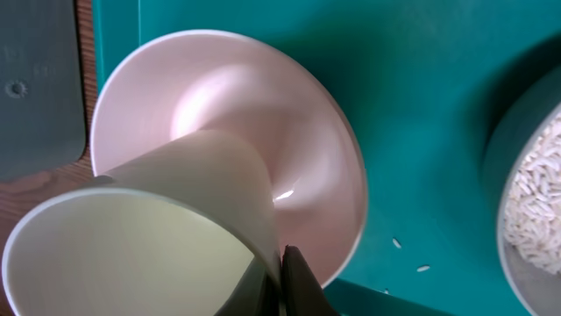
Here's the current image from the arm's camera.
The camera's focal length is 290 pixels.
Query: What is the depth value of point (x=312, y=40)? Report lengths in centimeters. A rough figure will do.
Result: 13 cm.
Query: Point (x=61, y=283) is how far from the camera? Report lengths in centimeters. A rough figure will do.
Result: 9 cm.
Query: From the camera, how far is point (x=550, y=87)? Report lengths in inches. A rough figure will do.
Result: 4 in.
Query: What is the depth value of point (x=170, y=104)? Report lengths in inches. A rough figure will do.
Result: 5 in.
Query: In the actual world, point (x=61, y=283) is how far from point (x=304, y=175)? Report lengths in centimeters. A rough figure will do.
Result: 10 cm.
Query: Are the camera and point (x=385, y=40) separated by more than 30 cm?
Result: No.
